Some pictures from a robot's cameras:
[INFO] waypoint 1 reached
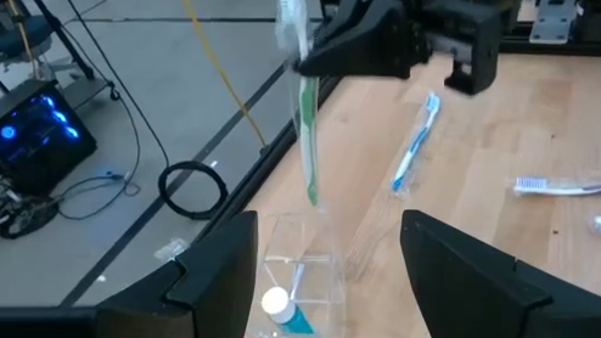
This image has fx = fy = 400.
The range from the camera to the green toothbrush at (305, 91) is 28.9 centimetres.
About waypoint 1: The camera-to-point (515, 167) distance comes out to 47.3 centimetres.
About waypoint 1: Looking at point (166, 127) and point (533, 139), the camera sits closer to point (533, 139).
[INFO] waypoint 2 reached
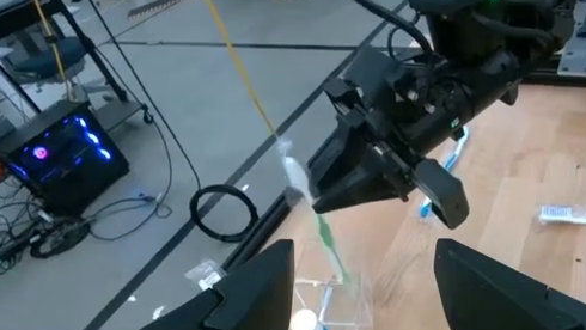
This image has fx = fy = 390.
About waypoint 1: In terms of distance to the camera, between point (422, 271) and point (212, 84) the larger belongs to point (212, 84).
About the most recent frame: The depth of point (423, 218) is 47.1 centimetres.
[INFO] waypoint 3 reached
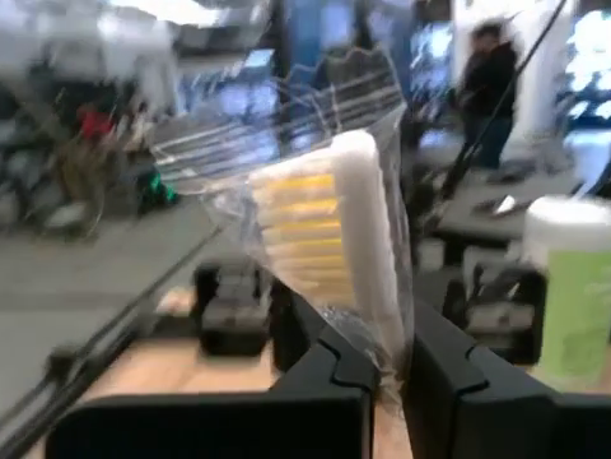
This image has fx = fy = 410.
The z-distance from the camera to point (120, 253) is 368.5 centimetres.
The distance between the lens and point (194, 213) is 472.1 centimetres.
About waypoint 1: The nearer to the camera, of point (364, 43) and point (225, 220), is point (364, 43).
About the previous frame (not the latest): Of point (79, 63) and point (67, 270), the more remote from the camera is point (79, 63).
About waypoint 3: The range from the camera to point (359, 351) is 7.2 centimetres.
